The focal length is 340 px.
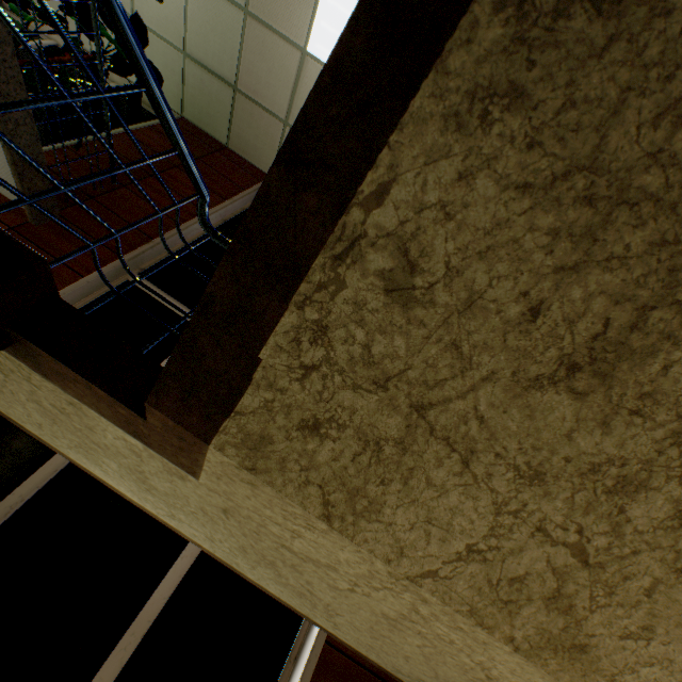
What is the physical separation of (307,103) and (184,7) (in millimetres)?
6592

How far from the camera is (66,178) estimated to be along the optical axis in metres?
4.49

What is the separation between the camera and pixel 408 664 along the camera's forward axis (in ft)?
7.05

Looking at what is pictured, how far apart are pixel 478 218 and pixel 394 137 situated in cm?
29

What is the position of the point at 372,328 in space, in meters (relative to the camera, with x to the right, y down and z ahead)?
(0.09, -0.03, 0.96)

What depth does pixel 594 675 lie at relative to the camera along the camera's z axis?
3.64ft

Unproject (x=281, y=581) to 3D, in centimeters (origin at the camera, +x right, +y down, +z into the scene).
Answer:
(-38, 154, 219)

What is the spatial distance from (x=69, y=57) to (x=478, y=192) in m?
6.15

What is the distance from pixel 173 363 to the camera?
107 cm

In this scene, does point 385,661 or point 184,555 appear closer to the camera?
point 385,661

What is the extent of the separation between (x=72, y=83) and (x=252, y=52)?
339 cm

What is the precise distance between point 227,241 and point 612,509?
216 centimetres

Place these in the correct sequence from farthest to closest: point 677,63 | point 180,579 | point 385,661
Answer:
point 180,579
point 385,661
point 677,63

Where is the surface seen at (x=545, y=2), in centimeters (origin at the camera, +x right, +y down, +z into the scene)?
(45, -74, 75)

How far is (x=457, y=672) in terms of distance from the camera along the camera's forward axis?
171 cm

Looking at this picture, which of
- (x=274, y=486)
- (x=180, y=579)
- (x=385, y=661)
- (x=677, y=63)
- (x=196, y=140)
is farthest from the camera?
(x=196, y=140)

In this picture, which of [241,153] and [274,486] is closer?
[274,486]

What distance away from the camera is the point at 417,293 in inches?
36.3

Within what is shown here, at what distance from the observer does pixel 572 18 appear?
75 cm

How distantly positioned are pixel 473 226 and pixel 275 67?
591cm

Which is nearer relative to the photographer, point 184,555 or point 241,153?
point 184,555

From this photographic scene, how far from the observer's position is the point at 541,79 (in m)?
0.78

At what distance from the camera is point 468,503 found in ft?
3.41
